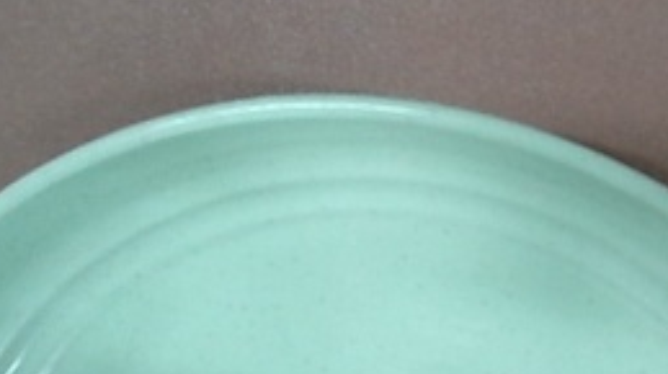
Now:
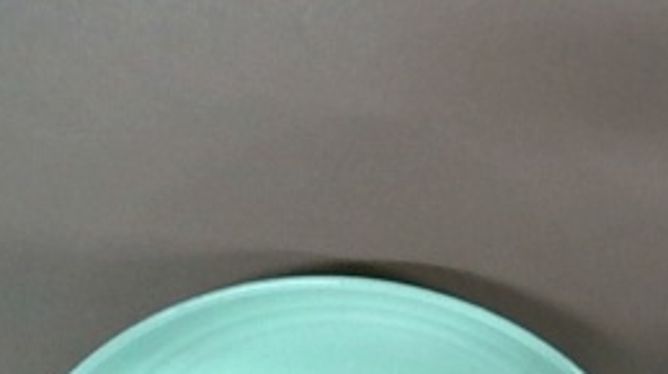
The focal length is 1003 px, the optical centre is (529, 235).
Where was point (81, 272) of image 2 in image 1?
[32, 87]
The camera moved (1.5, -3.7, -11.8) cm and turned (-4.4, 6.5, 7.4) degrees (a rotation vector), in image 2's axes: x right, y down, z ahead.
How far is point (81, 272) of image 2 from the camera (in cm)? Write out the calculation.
Same point in image 1: (32, 87)
Lens distortion: small
Corrected for the turn = (32, 87) rotated by (4.4, -6.5, -7.4) degrees = (-148, 73)
Shift in x = -148 - 81 = -229 px
Pixels from centre = -148 - 529 = -677 px
Depth = (focal length × move right - pixels from centre × move ahead) / shift = (1003 × 1.5 - (-677) × (-11.8)) / (-229) = (1504.5 - 7988.6) / (-229) = -6484.1 / (-229) = 28.3 cm
